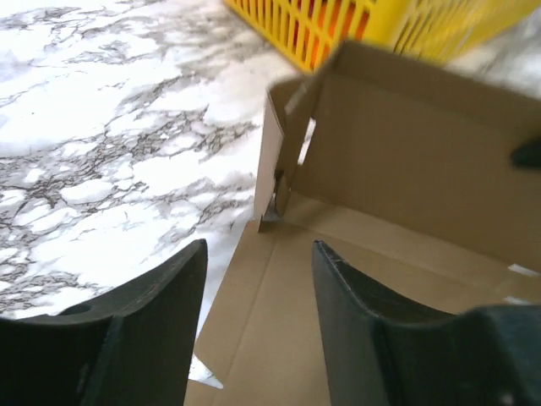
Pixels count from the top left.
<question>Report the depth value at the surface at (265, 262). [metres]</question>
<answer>It's 0.259m away.</answer>
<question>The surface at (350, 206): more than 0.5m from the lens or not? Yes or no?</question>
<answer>No</answer>
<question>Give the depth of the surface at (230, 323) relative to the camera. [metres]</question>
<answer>0.233m or so.</answer>
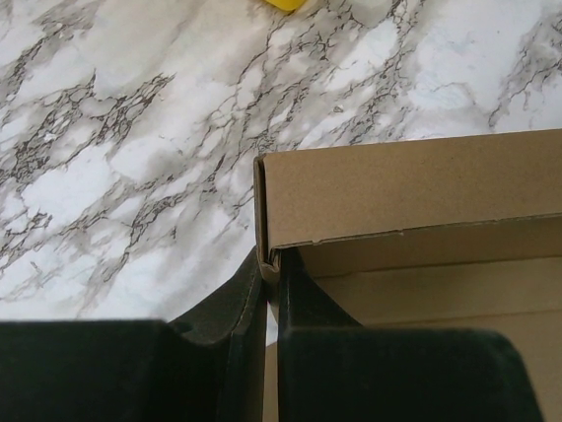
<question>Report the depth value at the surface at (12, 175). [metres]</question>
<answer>It's 0.254m away.</answer>
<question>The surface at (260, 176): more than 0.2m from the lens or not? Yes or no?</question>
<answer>No</answer>
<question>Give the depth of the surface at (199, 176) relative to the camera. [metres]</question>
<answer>0.247m or so.</answer>
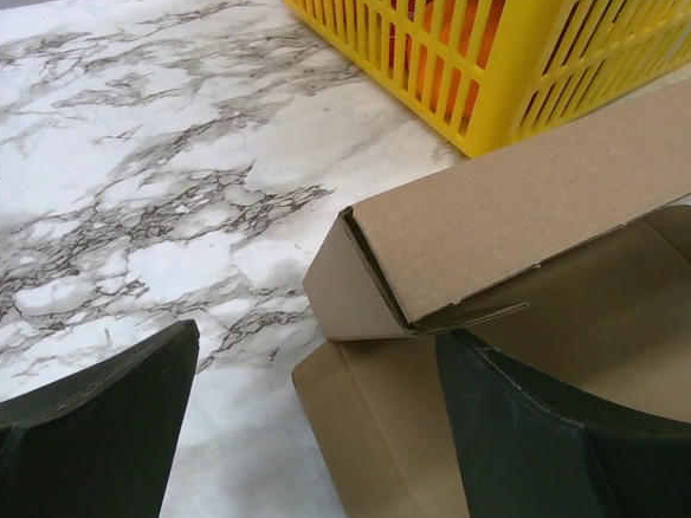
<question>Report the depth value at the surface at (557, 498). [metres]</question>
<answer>It's 0.072m away.</answer>
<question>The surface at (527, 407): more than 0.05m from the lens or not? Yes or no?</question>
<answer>Yes</answer>
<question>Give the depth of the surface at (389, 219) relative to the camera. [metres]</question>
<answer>0.102m or so.</answer>
